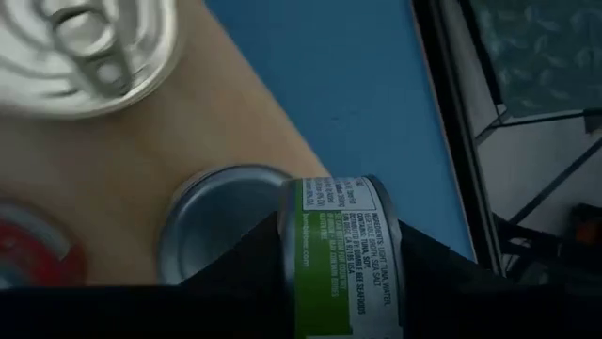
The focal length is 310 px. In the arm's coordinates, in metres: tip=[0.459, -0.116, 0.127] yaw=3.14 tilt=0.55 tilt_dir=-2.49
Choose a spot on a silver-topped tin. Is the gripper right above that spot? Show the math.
Silver-topped tin: pixel (221, 221)
Where the gripper would land: (259, 196)
Error right in the picture ≈ -0.031 m
Error up in the picture ≈ -0.005 m
Picture right, in the arm's axes = (cos(yaw), sin(yaw)) = (cos(3.14), sin(3.14)) = (-1.000, 0.002)
Picture up, in the arm's axes = (-sin(yaw), cos(yaw)) = (-0.002, -1.000)
Move = error right × picture right + error up × picture up = -0.031 × (-1.000, 0.002) + (-0.005) × (-0.002, -1.000) = (0.031, 0.005) m
Target = tip + move = (0.459, -0.116) + (0.031, 0.005) = (0.490, -0.111) m
Length of the move = √(0.031² + 0.005²) = 0.031 m
Lined up (within 0.02 m)? 0.031 ≥ 0.02, so no
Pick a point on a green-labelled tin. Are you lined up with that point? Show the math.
Green-labelled tin: pixel (340, 250)
Where the gripper would land: (259, 196)
Error right in the picture ≈ -0.015 m, after correcting for the viewing angle (in raw pixels, the point is right of the landing spot)
Error up in the picture ≈ -0.001 m
Picture right, in the arm's axes = (cos(yaw), sin(yaw)) = (cos(3.14), sin(3.14)) = (-1.000, 0.002)
Picture up, in the arm's axes = (-sin(yaw), cos(yaw)) = (-0.002, -1.000)
Move = error right × picture right + error up × picture up = -0.015 × (-1.000, 0.002) + (-0.001) × (-0.002, -1.000) = (0.015, 0.001) m
Target = tip + move = (0.459, -0.116) + (0.015, 0.001) = (0.474, -0.115) m
Length of the move = √(0.015² + 0.001²) = 0.015 m
Lined up (within 0.02 m)? 0.015 < 0.02, so yes
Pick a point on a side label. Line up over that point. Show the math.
Side label: pixel (340, 226)
Where the gripper would land: (259, 196)
Error right in the picture ≈ -0.012 m, after correcting for the viewing angle (in raw pixels, the point is right of the landing spot)
Error up in the picture ≈ 0.004 m
Picture right, in the arm's axes = (cos(yaw), sin(yaw)) = (cos(3.14), sin(3.14)) = (-1.000, 0.002)
Picture up, in the arm's axes = (-sin(yaw), cos(yaw)) = (-0.002, -1.000)
Move = error right × picture right + error up × picture up = -0.012 × (-1.000, 0.002) + 0.004 × (-0.002, -1.000) = (0.012, -0.004) m
Target = tip + move = (0.459, -0.116) + (0.012, -0.004) = (0.471, -0.120) m
Length of the move = √(0.012² + (-0.004)²) = 0.013 m
Already lined up (within 0.02 m)? 0.013 < 0.02, so yes
